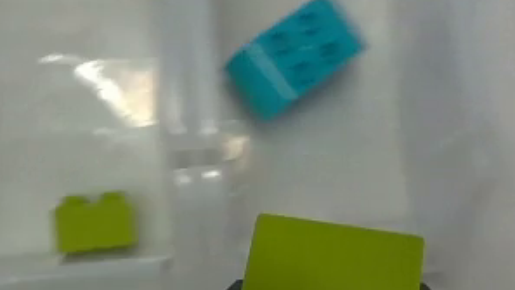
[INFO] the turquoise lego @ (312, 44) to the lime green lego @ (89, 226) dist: 0.12 metres.
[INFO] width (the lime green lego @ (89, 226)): 0.02 metres.
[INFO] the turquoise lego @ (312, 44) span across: 0.03 metres.
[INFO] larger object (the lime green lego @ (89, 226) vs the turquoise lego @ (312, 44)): The turquoise lego.
